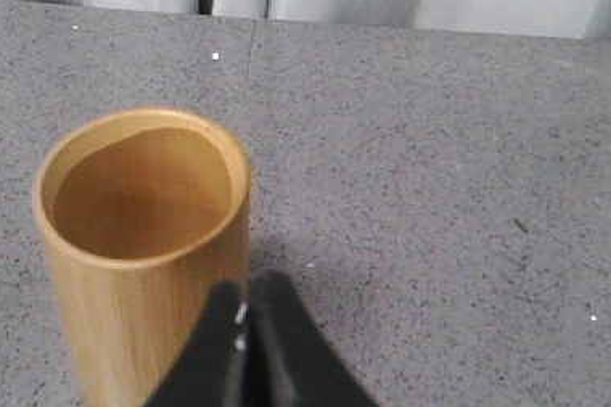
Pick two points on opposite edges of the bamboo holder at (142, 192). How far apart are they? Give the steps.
Real size ≈ 7.2 cm
Edges: (53, 286), (249, 238)
Size in the image = √((249 - 53)² + (286 - 238)²) = 202 px
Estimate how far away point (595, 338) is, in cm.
39.6
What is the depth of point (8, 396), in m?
0.36
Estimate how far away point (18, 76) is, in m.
0.54
